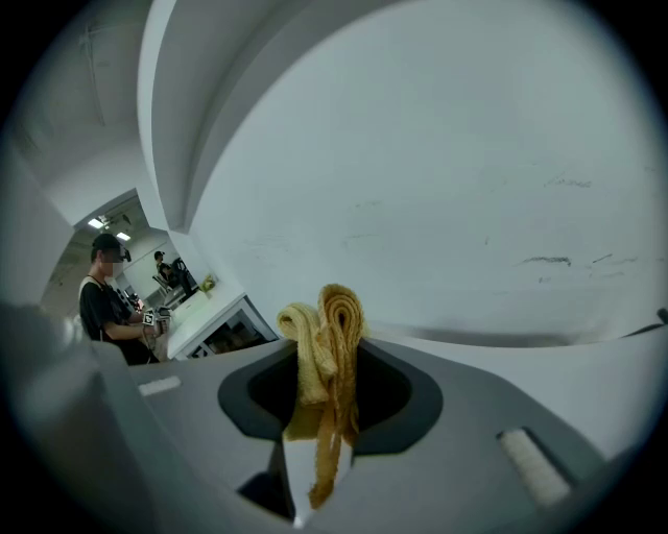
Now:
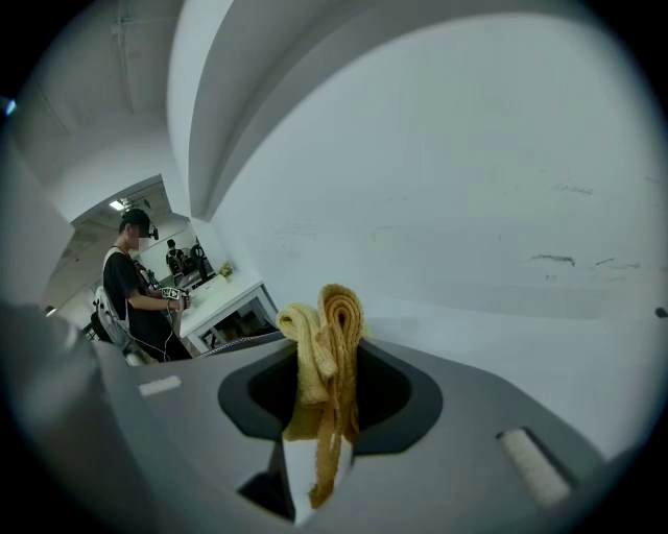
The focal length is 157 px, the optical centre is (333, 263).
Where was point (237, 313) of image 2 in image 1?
[226, 325]
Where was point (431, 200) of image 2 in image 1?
[407, 203]
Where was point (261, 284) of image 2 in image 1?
[244, 295]
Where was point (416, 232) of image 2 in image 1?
[393, 239]
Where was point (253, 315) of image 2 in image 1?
[242, 326]
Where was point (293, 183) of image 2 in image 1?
[259, 191]
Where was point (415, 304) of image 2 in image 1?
[399, 313]
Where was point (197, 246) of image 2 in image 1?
[178, 260]
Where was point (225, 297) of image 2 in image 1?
[209, 312]
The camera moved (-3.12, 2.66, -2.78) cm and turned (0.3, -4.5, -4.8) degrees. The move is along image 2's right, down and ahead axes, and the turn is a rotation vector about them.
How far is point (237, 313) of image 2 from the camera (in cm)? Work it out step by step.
Match in image 1: (226, 325)
Lens distortion: too large to triangulate
Depth by eye ≈ 193.0 cm
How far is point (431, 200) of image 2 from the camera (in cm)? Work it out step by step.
Match in image 1: (407, 203)
Lens distortion: too large to triangulate
Depth by eye ≈ 20.7 cm
